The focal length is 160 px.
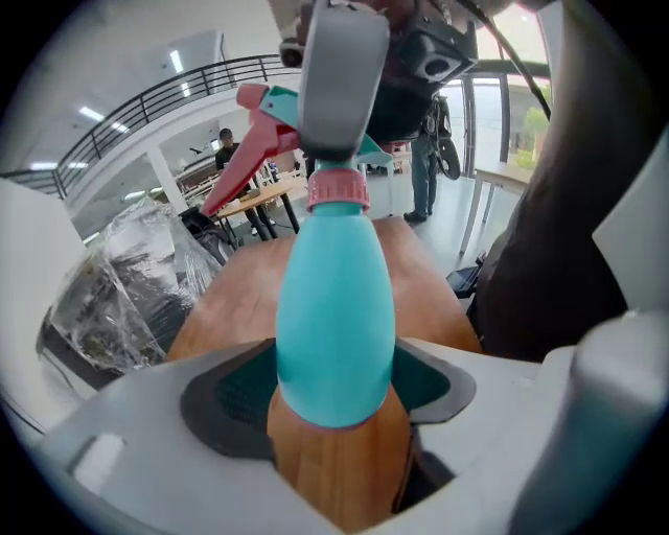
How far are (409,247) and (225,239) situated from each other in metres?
1.487

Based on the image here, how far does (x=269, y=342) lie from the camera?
76mm

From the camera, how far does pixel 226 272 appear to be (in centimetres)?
43.5

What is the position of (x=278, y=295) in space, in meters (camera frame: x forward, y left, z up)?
(0.312, 0.115, -0.067)

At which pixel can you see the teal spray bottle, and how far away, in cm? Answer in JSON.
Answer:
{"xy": [335, 304], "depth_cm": 5.9}

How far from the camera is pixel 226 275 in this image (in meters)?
0.419

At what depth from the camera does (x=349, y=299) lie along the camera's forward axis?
6.0 centimetres

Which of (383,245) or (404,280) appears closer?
(404,280)

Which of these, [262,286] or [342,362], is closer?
[342,362]

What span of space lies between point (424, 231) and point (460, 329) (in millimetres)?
1846

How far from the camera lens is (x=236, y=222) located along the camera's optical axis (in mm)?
3062

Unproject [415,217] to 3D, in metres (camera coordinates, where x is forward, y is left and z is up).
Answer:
(1.918, -1.072, 0.596)

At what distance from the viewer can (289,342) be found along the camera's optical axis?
0.211ft

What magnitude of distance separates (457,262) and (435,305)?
1.432 meters

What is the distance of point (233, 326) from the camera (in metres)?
0.267

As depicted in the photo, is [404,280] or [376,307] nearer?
[376,307]

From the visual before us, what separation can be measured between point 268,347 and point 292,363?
16 mm

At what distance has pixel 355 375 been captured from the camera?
0.060 m
